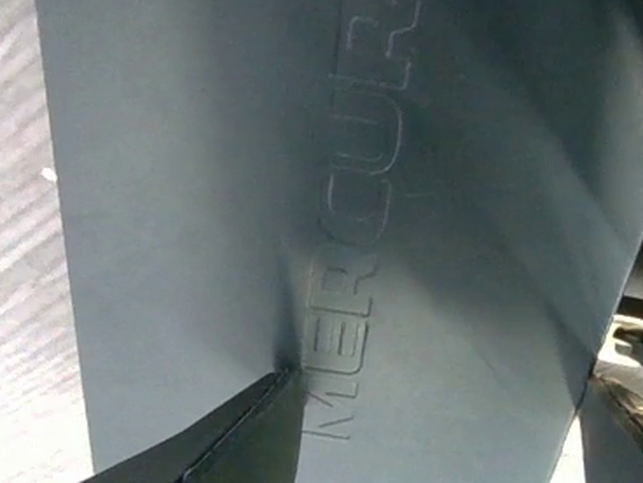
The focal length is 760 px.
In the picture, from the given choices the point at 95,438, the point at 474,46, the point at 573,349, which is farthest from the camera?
the point at 95,438

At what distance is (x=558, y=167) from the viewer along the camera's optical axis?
0.121 m

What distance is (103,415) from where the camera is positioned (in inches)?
6.58

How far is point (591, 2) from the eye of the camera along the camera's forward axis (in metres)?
0.108

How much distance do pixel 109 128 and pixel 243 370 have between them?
53 millimetres

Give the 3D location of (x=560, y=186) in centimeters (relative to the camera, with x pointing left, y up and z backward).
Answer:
(-4.0, 0.9, -12.2)

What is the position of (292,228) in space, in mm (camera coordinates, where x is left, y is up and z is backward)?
(4, 2, -136)

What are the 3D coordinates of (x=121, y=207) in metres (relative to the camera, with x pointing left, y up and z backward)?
(0.034, 0.006, -0.140)

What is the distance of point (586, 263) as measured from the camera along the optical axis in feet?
0.422

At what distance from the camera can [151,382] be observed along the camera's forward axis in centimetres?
16.0

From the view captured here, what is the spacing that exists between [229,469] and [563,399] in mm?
76

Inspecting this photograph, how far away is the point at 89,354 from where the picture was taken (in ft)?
0.522

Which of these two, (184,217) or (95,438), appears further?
(95,438)

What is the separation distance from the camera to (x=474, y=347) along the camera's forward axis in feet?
0.467

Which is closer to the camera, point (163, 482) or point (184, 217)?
point (163, 482)

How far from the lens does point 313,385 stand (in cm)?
15.4

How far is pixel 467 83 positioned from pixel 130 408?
0.323 feet

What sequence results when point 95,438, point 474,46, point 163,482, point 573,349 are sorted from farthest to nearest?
point 95,438 → point 573,349 → point 474,46 → point 163,482

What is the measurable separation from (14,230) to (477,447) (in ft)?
0.358

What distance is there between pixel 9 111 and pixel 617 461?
5.08 inches

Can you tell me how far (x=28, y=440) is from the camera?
21.0cm

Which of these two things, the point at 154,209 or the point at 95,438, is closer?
the point at 154,209

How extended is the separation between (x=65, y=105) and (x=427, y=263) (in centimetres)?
6.5
